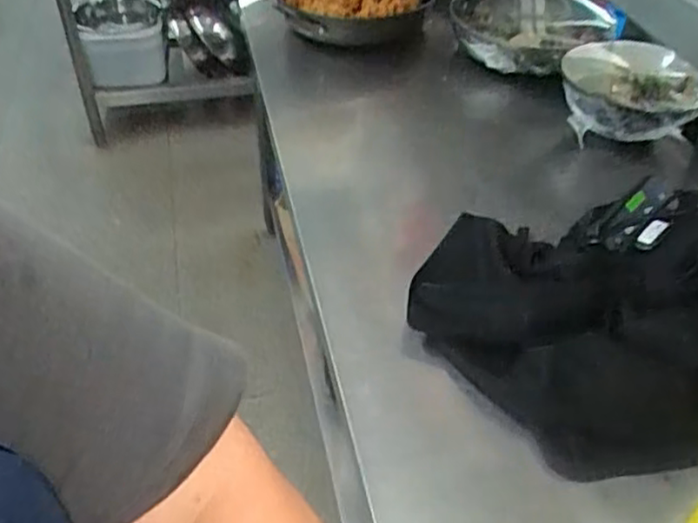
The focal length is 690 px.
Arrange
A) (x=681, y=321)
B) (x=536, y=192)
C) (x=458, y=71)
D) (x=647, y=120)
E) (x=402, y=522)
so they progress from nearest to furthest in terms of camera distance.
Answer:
1. (x=402, y=522)
2. (x=681, y=321)
3. (x=647, y=120)
4. (x=536, y=192)
5. (x=458, y=71)

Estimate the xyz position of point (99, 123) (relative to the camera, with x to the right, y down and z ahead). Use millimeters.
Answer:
(-871, -478, 2427)

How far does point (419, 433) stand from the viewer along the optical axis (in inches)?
24.43

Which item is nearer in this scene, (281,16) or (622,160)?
(622,160)

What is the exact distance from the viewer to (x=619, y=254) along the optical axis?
0.724 m

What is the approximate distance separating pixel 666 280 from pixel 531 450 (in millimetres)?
214

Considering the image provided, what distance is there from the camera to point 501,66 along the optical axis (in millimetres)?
1137

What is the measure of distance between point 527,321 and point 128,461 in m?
0.544

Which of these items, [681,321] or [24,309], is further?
[681,321]

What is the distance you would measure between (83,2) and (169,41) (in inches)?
11.83

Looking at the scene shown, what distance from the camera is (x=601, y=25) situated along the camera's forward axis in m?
1.125

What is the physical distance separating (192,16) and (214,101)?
279 mm

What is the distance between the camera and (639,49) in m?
1.052

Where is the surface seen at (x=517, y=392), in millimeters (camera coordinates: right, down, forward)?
(159, 123, 642)

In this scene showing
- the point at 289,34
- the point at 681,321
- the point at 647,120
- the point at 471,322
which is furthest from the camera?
the point at 289,34

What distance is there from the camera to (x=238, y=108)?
224.1 centimetres

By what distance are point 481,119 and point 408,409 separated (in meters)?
0.759

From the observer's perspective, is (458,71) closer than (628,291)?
No

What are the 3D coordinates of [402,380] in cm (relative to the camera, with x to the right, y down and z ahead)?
(5.4, 11.9, 68.0)

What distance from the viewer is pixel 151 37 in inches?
93.02

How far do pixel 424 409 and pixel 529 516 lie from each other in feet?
0.432

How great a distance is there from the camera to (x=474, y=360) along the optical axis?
2.215 ft

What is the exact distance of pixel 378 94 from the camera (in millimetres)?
1409
